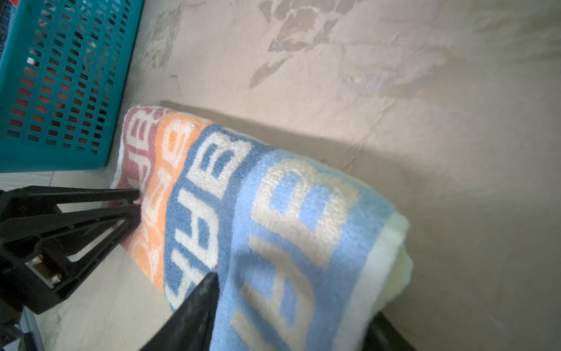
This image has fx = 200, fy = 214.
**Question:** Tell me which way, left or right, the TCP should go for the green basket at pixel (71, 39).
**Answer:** Left

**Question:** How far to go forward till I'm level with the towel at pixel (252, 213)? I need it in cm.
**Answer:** 1.2 cm

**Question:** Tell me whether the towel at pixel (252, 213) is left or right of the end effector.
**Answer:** Left

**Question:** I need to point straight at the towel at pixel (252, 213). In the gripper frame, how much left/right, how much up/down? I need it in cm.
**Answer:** Left by 1.0 cm, then up by 3.0 cm

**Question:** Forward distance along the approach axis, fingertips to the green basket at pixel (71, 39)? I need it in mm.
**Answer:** 218 mm

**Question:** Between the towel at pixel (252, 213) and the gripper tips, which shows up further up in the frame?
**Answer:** The towel at pixel (252, 213)

